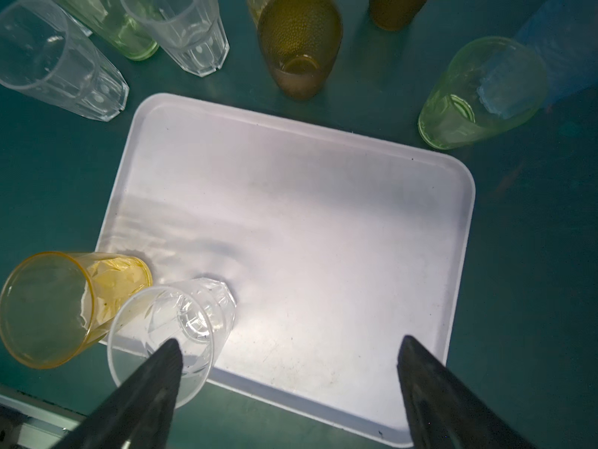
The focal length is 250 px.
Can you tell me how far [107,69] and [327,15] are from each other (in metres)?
0.241

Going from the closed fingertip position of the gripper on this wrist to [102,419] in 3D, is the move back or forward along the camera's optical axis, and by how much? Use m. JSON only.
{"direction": "back", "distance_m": 0.037}

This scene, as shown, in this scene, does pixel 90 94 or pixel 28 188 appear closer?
pixel 90 94

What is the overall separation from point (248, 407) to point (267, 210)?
19.7cm

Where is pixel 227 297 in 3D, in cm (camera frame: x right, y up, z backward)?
(-7.5, -7.1, -26.4)

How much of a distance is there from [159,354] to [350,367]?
0.774 ft

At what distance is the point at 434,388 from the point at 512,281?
0.873 ft

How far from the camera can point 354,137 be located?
0.278 meters

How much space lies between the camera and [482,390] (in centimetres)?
27.1

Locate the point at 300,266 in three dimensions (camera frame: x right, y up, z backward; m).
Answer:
(0.001, -0.042, -0.278)

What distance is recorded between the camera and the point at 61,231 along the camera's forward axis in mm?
283

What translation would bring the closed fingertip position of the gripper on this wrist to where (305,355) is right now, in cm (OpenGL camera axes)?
(1.1, -8.2, -17.6)

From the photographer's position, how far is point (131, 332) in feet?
0.670

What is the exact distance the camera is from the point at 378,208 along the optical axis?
0.280 meters

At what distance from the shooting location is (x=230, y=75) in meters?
0.291

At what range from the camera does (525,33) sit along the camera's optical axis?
223 mm

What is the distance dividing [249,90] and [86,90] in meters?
0.171

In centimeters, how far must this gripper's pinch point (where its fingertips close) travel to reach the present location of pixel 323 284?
18.3

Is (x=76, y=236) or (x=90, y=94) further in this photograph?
(x=76, y=236)

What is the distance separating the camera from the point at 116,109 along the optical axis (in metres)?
0.286

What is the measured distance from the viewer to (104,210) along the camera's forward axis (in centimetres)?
28.4

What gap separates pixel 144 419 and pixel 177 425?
0.259 metres

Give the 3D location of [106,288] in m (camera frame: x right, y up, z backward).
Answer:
(-0.159, -0.049, -0.200)

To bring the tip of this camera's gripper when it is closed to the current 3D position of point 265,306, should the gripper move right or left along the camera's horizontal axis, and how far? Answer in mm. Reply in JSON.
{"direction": "left", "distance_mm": 31}
